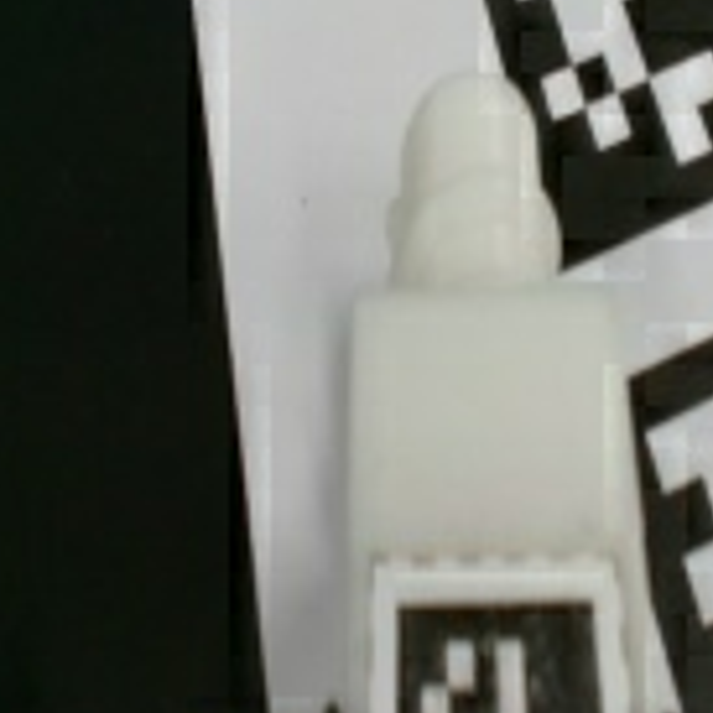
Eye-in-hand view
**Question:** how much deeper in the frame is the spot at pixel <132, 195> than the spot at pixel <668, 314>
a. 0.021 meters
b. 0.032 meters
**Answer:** a.

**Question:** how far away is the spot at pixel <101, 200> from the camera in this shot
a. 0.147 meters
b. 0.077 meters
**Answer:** a.

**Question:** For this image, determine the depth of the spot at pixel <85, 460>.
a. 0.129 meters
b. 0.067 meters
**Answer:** a.

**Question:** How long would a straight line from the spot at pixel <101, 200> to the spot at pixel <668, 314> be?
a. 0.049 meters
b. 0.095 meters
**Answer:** b.

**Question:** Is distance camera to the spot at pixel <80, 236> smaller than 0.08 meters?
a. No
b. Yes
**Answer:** a.

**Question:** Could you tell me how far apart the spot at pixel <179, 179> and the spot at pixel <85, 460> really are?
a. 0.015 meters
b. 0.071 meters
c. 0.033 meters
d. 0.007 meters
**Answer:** c.

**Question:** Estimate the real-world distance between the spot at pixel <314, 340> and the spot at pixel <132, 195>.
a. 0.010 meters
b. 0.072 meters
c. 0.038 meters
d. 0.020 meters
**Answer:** c.

